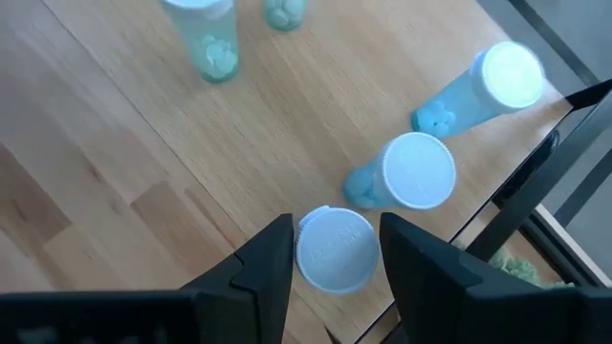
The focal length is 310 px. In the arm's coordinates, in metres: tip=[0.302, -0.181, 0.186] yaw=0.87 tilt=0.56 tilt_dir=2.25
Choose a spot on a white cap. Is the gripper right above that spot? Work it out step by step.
White cap: at (337, 251)
Spot straight below the gripper: (342, 224)
Offset right in the image ≈ -0.004 m
Offset up in the image ≈ -0.009 m
Image right, in the arm's axes = (cos(yaw), sin(yaw)) = (cos(0.87), sin(0.87)) = (0.645, 0.764)
Image up, in the arm's axes = (-sin(yaw), cos(yaw)) = (-0.764, 0.645)
Move = offset right × image right + offset up × image up = -0.004 × (0.645, 0.764) + (-0.009) × (-0.764, 0.645) = (0.004, -0.009) m
Target = tip + move = (0.302, -0.181) + (0.004, -0.009) = (0.306, -0.190) m
Length of the move = √(0.004² + (-0.009)²) = 0.010 m
Lined up (within 0.02 m)? 0.010 < 0.02, so yes
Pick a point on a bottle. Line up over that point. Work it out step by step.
Bottle: at (498, 87)
Spot straight below the gripper: (342, 224)
Offset right in the image ≈ 0.056 m
Offset up in the image ≈ 0.048 m
Image right, in the arm's axes = (cos(yaw), sin(yaw)) = (cos(0.87), sin(0.87)) = (0.645, 0.764)
Image up, in the arm's axes = (-sin(yaw), cos(yaw)) = (-0.764, 0.645)
Move = offset right × image right + offset up × image up = 0.056 × (0.645, 0.764) + 0.048 × (-0.764, 0.645) = (-0.001, 0.074) m
Target = tip + move = (0.302, -0.181) + (-0.001, 0.074) = (0.301, -0.107) m
Length of the move = √((-0.001)² + 0.074²) = 0.074 m
Lined up already (within 0.02 m)? 0.074 ≥ 0.02, so no
